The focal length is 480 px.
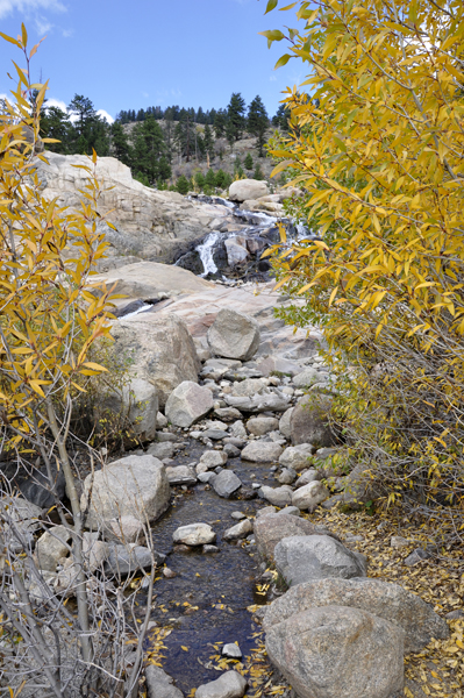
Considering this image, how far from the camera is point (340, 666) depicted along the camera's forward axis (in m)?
2.49

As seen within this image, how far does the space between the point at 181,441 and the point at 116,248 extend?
1678cm

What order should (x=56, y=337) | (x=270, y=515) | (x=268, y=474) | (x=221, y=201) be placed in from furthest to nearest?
(x=221, y=201) > (x=268, y=474) > (x=270, y=515) > (x=56, y=337)

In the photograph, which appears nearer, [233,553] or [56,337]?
[56,337]

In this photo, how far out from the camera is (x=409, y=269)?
202 centimetres

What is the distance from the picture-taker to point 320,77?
1.91m

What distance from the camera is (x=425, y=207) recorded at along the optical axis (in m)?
2.09

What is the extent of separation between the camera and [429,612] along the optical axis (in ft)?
9.89

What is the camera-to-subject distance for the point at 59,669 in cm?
217

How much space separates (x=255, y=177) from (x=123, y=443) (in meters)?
37.9

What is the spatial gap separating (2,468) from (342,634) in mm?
4565

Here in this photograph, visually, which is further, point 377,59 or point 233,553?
point 233,553

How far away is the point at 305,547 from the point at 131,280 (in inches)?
467

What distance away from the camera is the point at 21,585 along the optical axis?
6.81ft

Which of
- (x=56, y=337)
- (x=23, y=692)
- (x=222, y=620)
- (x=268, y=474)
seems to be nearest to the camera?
(x=56, y=337)

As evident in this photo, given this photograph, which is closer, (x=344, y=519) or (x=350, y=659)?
(x=350, y=659)

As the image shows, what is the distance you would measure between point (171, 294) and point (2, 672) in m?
12.5

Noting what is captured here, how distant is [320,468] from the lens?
5453mm

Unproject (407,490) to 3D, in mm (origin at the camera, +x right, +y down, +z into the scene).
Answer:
(1572, 1265, 4254)

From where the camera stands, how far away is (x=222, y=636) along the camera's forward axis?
351 cm

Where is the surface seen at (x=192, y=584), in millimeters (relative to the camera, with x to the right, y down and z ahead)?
(-347, 2065, 4168)

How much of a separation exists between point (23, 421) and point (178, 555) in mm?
3019

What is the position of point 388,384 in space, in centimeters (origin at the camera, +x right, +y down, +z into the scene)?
(120, 27, 362)
